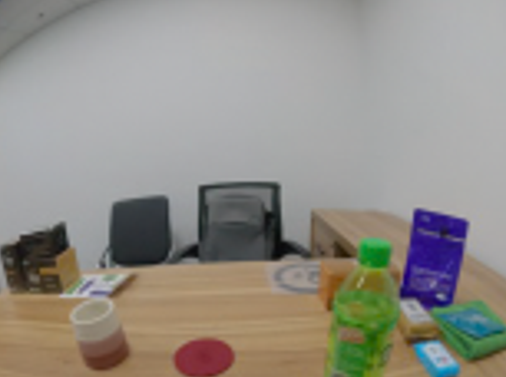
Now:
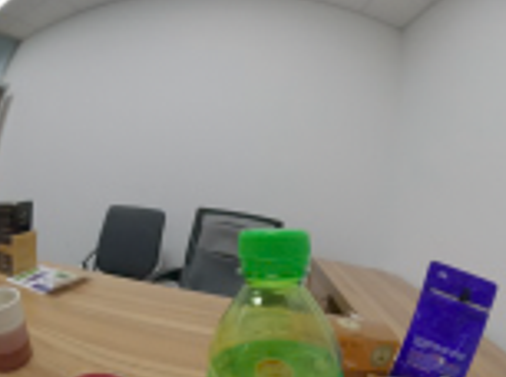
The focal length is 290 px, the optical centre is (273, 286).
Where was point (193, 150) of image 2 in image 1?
[179, 133]
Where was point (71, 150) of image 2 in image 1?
[58, 161]
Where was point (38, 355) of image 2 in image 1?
[134, 344]
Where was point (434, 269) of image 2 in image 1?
[419, 214]
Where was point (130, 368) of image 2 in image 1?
[214, 330]
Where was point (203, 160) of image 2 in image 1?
[190, 140]
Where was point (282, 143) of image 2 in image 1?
[262, 111]
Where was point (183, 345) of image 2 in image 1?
[243, 305]
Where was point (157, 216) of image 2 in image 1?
[160, 202]
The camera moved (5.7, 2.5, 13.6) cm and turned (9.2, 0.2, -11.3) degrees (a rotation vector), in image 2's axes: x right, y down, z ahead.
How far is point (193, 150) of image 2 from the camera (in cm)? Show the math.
Same point in image 1: (179, 133)
Lens distortion: too large to triangulate
Estimated depth ≈ 150.0 cm
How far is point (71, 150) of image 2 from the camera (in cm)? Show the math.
Same point in image 1: (58, 161)
Lens distortion: too large to triangulate
Estimated depth ≈ 140.7 cm
